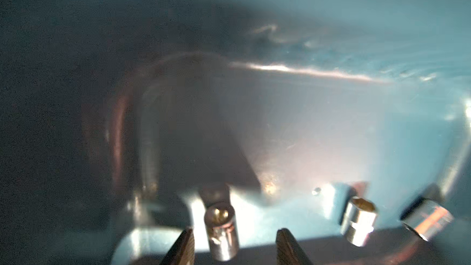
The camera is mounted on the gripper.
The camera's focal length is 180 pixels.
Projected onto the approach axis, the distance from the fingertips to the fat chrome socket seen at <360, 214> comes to 2 centimeters.
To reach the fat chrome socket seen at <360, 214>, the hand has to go right.
